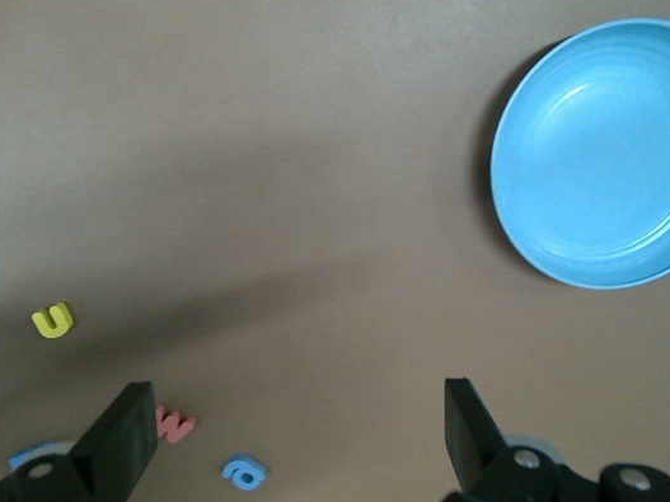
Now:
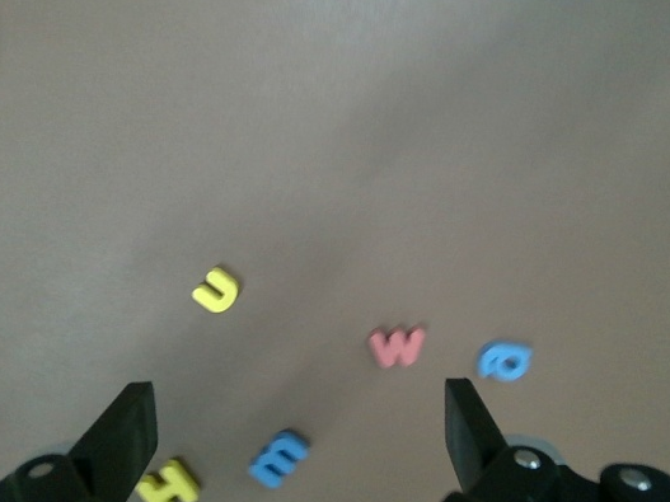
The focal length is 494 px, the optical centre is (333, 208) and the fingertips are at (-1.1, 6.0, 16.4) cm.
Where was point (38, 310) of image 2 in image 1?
out of view
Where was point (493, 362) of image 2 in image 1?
[235, 472]
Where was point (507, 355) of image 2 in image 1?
[247, 469]
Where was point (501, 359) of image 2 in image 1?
[241, 471]
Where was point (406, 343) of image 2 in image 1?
[177, 427]
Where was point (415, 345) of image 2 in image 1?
[183, 431]
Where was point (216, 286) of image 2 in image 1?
[53, 318]
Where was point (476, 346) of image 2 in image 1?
[228, 453]
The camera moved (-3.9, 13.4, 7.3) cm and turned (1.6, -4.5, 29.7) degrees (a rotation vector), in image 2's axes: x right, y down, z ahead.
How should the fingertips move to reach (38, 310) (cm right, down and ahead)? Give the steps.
Match in image 1: out of view, so can't triangulate
Depth by eye ≈ 31.4 cm
Right of the camera ≈ -19.0 cm
Down from the camera ≈ 6.6 cm
Offset = (right, down, depth) - fingertips = (-19.0, 6.6, 31.4) - (-1.1, 6.0, 16.4) = (-17.9, 0.6, 15.0) cm
Would the fingertips close on that exact spot? no
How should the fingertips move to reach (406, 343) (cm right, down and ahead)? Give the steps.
Match in image 1: (177, 427)
Lens distortion: small
Corrected for the turn = (177, 427) rotated by (-1.6, 4.5, -29.7) degrees = (347, 480)
Shift in y = 480 - 343 = 137 px
Pixels from centre = 480 - 208 = 272 px
Depth = (focal length · move down - pixels from centre · move ahead) / shift = (494 · 13.4 - 272 · 7.3) / 137 = (6619.6 - 1985.6) / 137 = 4634 / 137 = 33.8 cm
Right of the camera = (x - centre x) · depth / focal length = (406 - 333) · 33.8 / 494 = 5.0 cm
Down from the camera = (y - centre y) · depth / focal length = (343 - 208) · 33.8 / 494 = 9.2 cm
Offset = (right, down, depth) - fingertips = (5.0, 9.2, 33.8) - (-1.1, 6.0, 16.4) = (6.1, 3.2, 17.4) cm
Would the fingertips close on that exact spot? no
